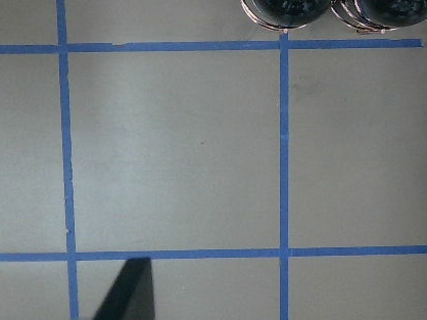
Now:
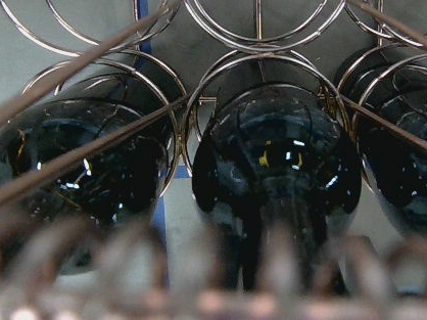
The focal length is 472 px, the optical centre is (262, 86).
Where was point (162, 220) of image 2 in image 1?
[287, 78]
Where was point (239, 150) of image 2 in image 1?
out of view
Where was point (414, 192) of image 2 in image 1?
out of view
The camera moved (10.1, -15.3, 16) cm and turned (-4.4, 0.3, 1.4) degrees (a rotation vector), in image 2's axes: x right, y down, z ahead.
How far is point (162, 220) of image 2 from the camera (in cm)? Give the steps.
In image 1: (287, 78)
Lens distortion: small
Without the rotation = (287, 78) rotated by (4.4, -0.3, -1.4) degrees = (284, 41)
Shift in y = 41 - 220 = -179 px
Pixels from centre = 41 - 86 = -45 px
Depth = (focal length * move down - pixels from centre * move ahead) / shift = (472 * (-15.3) - (-45) * 16) / (-179) = (-7221.6 - (-720)) / (-179) = -6501.6 / (-179) = 36.3 cm
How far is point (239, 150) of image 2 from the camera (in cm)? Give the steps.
In image 1: out of view, so can't triangulate
Depth ~ 18.5 cm
